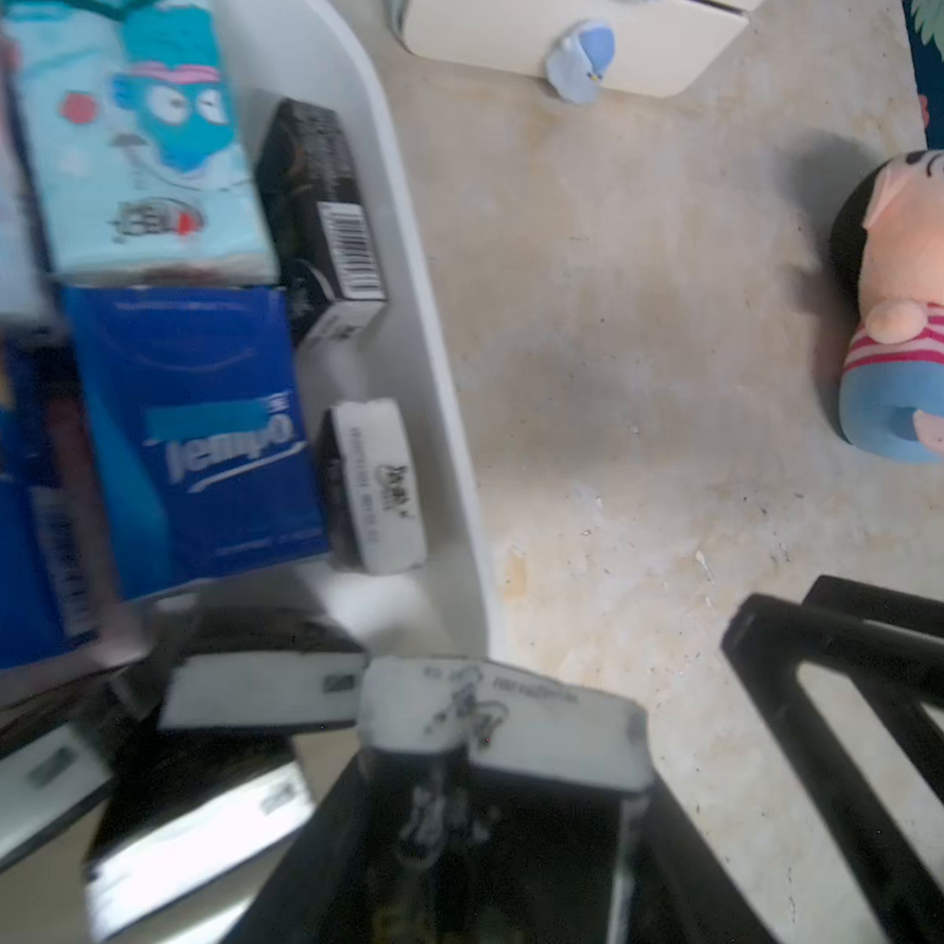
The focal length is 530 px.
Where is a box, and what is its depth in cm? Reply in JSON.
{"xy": [186, 355], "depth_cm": 13.7}
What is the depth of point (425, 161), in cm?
24.2
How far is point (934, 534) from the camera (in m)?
0.39
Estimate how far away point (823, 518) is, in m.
0.33
